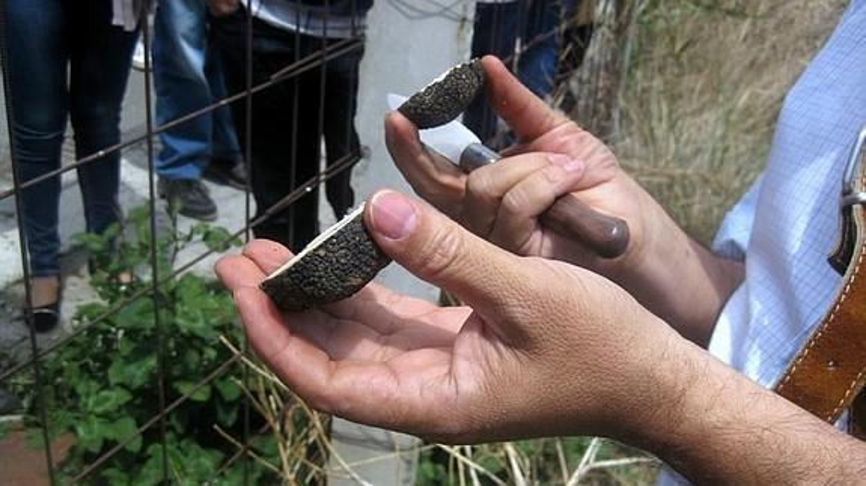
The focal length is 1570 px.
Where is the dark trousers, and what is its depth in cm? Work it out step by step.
Pixel: (292, 124)
Endpoints: (274, 27), (311, 238)
Apparent size = √((311 - 274)² + (238 - 27)²) = 214 px
Actual size ≈ 53.3 cm
Depth = focal length · actual size / apparent size = 1570 · 53.3 / 214 = 391.0 cm
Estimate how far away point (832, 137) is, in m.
2.325
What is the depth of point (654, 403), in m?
2.066
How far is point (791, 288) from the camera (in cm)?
231.3
